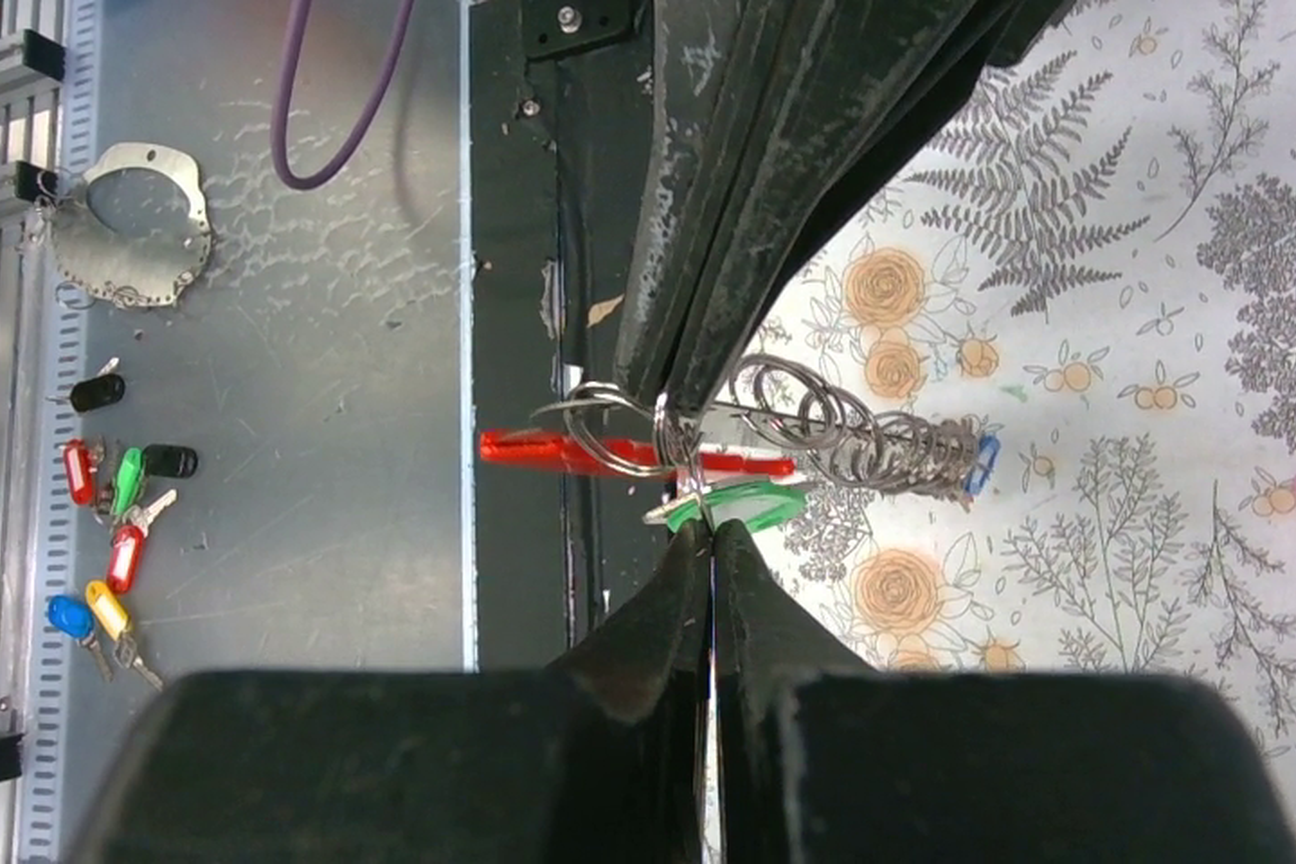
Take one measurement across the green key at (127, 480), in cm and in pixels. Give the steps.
Actual size ≈ 4.4 cm
Opposite edges: (126, 511), (130, 448)
Apparent size = √((130 - 126)² + (511 - 448)²) = 63 px
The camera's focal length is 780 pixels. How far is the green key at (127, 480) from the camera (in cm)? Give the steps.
Distance = focal length · actual size / apparent size = 780 · 4.4 / 63 = 54.5 cm
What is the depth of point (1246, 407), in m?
0.328
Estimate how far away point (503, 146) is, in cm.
46.2
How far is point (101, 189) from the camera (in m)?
0.581
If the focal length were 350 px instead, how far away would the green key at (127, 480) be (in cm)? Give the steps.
Distance = focal length · actual size / apparent size = 350 · 4.4 / 63 = 24.4 cm
